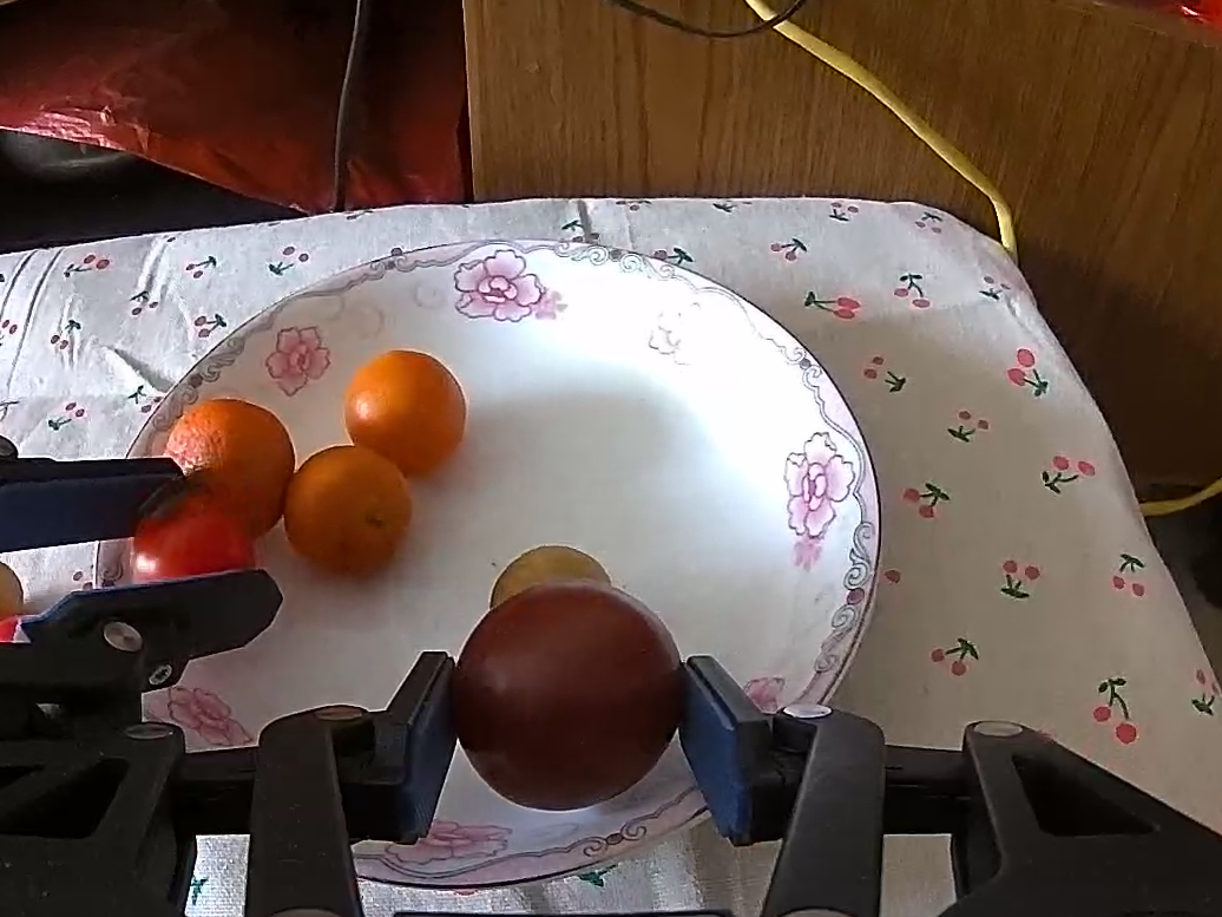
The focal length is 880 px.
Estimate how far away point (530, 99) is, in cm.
30.0
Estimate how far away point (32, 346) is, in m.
0.277
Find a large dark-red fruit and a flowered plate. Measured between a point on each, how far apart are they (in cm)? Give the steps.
Large dark-red fruit: at (566, 688), depth: about 13.3 cm
Flowered plate: at (645, 421), depth: about 23.9 cm
Offset in the image plane: about 5.1 cm
Depth offset = 23.9 - 13.3 = 10.6 cm
Distance = sqrt(offset in the image plane^2 + depth offset^2) = sqrt(5.1^2 + 10.6^2) = 11.8 cm
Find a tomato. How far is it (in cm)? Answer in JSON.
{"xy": [194, 534], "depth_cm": 17.1}
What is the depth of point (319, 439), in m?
0.240
